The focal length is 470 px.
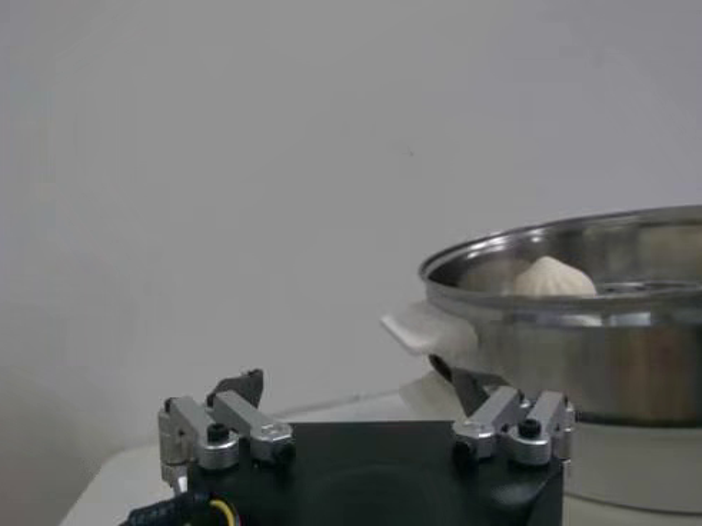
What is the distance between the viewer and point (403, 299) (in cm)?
65.5

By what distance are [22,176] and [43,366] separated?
253 mm

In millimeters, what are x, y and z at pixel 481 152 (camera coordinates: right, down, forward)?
(173, -147, 632)

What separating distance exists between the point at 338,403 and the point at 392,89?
1.408 ft

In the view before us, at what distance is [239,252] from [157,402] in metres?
0.24

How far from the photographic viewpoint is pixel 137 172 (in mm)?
590

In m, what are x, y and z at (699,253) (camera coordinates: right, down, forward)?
(0.313, -0.008, 0.429)

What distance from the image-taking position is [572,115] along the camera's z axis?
638 mm

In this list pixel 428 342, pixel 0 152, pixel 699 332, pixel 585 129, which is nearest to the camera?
pixel 699 332

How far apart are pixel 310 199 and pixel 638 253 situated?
0.37 metres

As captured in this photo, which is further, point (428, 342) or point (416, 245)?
point (416, 245)

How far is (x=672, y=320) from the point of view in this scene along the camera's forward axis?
0.772ft

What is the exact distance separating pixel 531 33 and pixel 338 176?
309 mm

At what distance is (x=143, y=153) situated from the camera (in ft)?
1.93

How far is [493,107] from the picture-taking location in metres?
0.62

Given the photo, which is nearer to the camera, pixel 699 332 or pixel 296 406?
pixel 699 332

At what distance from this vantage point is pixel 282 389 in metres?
0.66

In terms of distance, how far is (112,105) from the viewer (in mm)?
573

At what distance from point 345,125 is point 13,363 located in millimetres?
547

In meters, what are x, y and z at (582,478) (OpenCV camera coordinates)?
(0.137, 0.127, 0.280)

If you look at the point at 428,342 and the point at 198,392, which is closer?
the point at 428,342

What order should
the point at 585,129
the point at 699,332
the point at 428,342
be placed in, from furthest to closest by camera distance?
the point at 585,129 → the point at 428,342 → the point at 699,332

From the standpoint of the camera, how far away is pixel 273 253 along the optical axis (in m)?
0.62
